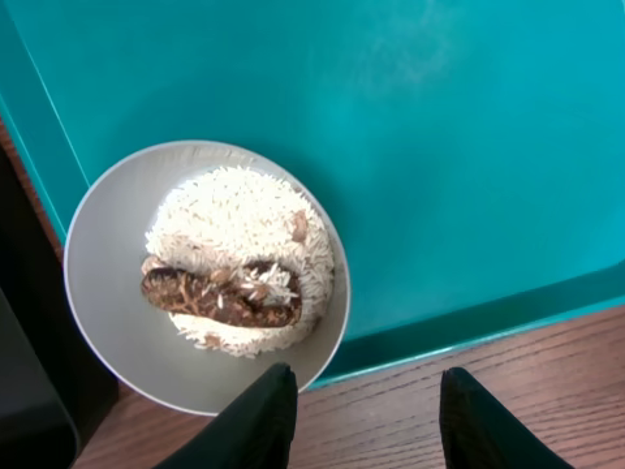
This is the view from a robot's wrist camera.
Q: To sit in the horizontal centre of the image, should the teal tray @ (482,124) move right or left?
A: left
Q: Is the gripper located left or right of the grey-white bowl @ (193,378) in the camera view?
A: right
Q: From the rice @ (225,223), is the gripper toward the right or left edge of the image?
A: right
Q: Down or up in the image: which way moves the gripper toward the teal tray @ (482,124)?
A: up
